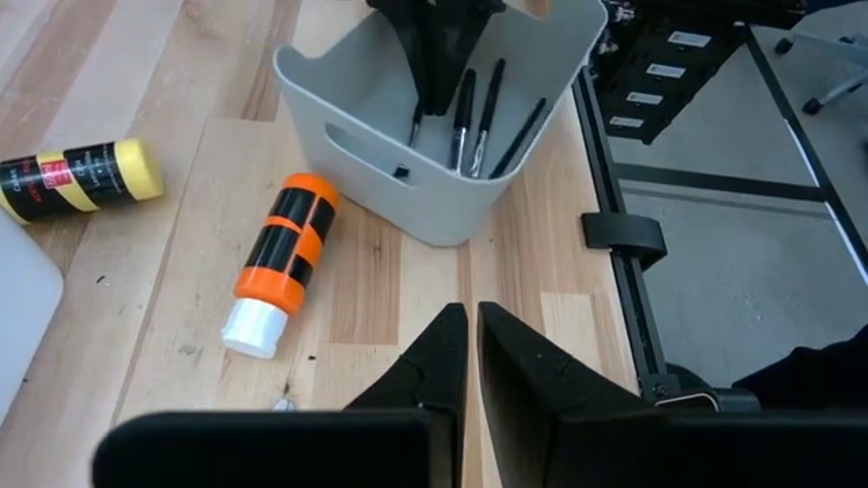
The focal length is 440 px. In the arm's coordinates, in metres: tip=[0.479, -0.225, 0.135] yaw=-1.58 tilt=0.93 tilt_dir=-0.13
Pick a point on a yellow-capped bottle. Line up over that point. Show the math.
Yellow-capped bottle: at (75, 179)
Where the gripper would land: (414, 428)
Offset right in the picture ≈ -0.184 m
Offset up in the picture ≈ 0.107 m
Picture right, in the arm's axes = (cos(yaw), sin(yaw)) = (cos(-1.58), sin(-1.58)) = (-0.009, -1.000)
Picture up, in the arm's axes = (-sin(yaw), cos(yaw)) = (1.000, -0.009)
Move = offset right * picture right + offset up * picture up = -0.184 * (-0.009, -1.000) + 0.107 * (1.000, -0.009) = (0.109, 0.183) m
Goal = tip + move = (0.479, -0.225) + (0.109, 0.183) = (0.588, -0.042) m
Length of the move = sqrt(0.109^2 + 0.183^2) = 0.213 m
Already lined up (within 0.02 m)? 0.213 >= 0.02, so no
